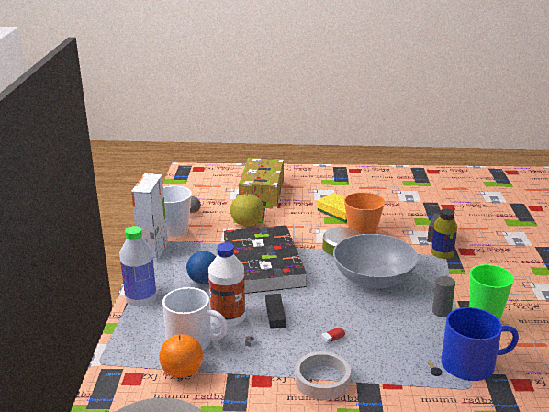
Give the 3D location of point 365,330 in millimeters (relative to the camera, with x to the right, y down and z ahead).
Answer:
(166, 227, 1262)

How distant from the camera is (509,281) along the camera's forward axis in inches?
49.17

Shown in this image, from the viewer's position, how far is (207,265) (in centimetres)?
136.5

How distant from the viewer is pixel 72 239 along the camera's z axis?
1.80 m

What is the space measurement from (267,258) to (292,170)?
52.3 cm

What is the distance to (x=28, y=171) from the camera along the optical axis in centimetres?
150.0

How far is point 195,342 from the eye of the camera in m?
1.14

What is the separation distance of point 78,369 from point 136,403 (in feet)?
2.78

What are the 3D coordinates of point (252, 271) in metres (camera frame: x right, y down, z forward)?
(-0.045, 0.130, 1.384)

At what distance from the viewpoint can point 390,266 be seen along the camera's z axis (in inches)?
56.78

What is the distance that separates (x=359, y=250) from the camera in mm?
1465

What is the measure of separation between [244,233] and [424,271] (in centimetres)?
39.3

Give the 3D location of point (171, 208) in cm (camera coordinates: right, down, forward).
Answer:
(-22.7, 0.6, 153.3)

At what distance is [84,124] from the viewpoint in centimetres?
189.5

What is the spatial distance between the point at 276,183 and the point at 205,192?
212 mm

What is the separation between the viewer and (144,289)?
1.32 metres

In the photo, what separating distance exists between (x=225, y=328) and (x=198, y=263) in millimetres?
208
